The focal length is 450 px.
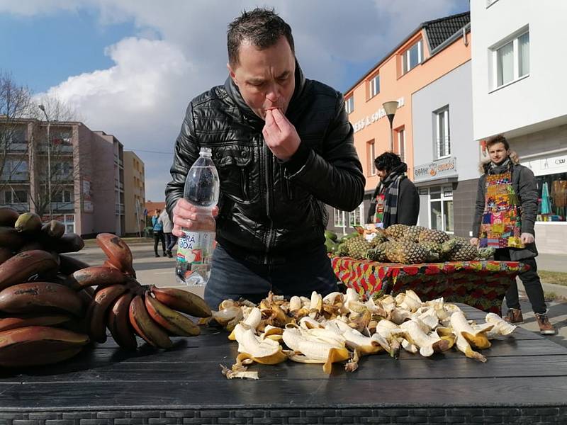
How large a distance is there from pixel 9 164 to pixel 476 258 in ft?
129

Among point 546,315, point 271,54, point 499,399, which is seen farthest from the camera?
point 546,315

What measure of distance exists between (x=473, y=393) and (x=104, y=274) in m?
1.10

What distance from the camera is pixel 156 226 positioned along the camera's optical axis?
55.7 ft

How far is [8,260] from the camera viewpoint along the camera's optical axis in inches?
52.1

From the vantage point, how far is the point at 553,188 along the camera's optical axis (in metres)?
13.4

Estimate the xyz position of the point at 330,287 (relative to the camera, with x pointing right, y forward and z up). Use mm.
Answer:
(258, 2475, -413)

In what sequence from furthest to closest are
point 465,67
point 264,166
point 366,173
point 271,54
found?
point 366,173
point 465,67
point 264,166
point 271,54

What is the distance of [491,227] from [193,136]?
4.12 m

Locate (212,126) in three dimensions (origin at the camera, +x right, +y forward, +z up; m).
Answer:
(-0.36, 2.26, 0.43)

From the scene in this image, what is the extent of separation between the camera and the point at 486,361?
123cm

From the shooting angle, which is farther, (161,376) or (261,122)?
(261,122)

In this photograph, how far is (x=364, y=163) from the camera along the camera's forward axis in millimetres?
27688

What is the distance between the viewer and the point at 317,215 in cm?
236

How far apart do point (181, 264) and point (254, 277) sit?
1.35ft

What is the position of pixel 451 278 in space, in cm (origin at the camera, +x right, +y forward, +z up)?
(138, 372, -54)

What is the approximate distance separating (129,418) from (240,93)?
1.54 meters

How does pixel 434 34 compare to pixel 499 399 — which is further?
pixel 434 34

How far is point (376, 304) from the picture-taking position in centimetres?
174

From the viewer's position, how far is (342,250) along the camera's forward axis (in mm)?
5035

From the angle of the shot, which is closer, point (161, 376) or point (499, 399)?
point (499, 399)

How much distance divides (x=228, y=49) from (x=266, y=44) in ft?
0.82

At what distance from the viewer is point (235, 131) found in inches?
87.4
